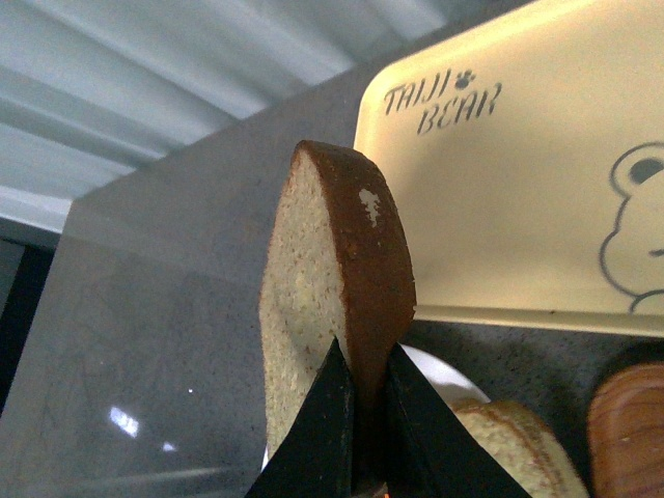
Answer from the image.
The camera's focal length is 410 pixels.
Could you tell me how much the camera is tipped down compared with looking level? 44 degrees.
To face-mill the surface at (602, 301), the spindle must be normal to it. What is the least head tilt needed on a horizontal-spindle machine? 86 degrees.
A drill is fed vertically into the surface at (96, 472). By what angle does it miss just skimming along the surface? 90 degrees.
